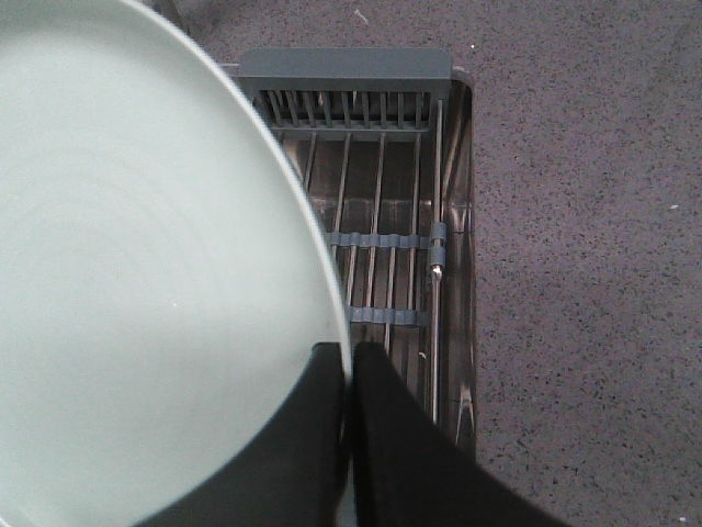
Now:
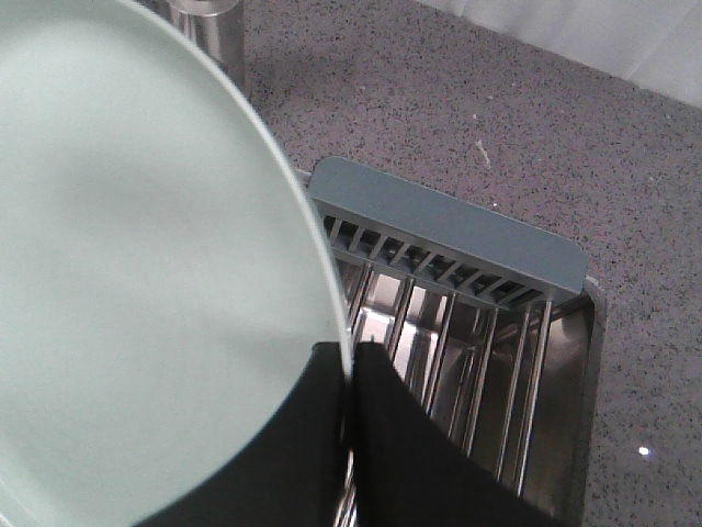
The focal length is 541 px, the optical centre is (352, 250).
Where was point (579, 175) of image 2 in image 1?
[437, 8]
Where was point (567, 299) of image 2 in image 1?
[448, 90]
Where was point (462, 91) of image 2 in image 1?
out of view
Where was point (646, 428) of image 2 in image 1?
[518, 144]
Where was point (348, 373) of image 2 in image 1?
on the gripper
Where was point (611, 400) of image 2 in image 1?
[486, 134]
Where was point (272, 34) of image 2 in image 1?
out of view
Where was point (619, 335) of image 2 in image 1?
[486, 95]
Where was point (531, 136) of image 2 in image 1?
out of view
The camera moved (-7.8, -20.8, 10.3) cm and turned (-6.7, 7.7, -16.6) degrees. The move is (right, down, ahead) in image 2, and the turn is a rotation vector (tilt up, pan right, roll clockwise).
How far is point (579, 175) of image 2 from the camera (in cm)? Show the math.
In image 1: (437, 8)
Lens distortion: small
Corrected for the turn = (437, 8) rotated by (6.7, -7.7, 16.6) degrees = (444, -39)
Disparity in y = -39 - 175 = -214 px
Pixels from centre = -39 - 250 = -289 px
Depth = (focal length × move down - pixels from centre × move ahead) / disparity = (541 × (-20.8) - (-289) × 10.3) / (-214) = (-11252.8 - (-2976.7)) / (-214) = -8276.1 / (-214) = 38.7 cm
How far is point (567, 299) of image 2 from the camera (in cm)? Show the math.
In image 1: (448, 90)
Lens distortion: small
Corrected for the turn = (448, 90) rotated by (6.7, -7.7, 16.6) degrees = (429, 48)
Disparity in y = 48 - 299 = -251 px
Pixels from centre = 48 - 250 = -202 px
Depth = (focal length × move down - pixels from centre × move ahead) / disparity = (541 × (-20.8) - (-202) × 10.3) / (-251) = (-11252.8 - (-2080.6)) / (-251) = -9172.2 / (-251) = 36.5 cm
